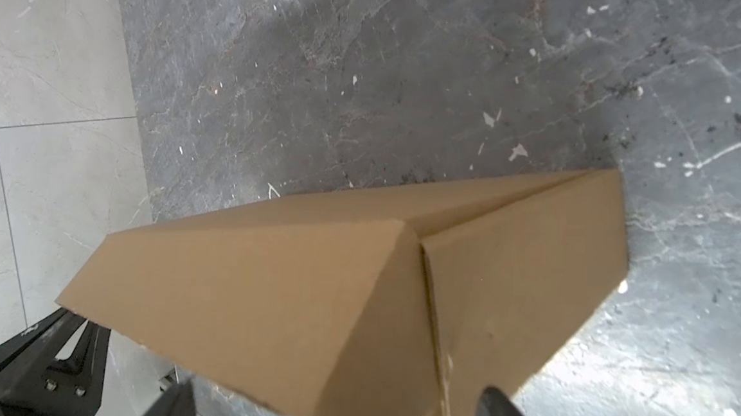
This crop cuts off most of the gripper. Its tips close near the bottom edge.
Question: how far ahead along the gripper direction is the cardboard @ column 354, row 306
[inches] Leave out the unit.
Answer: 0.5

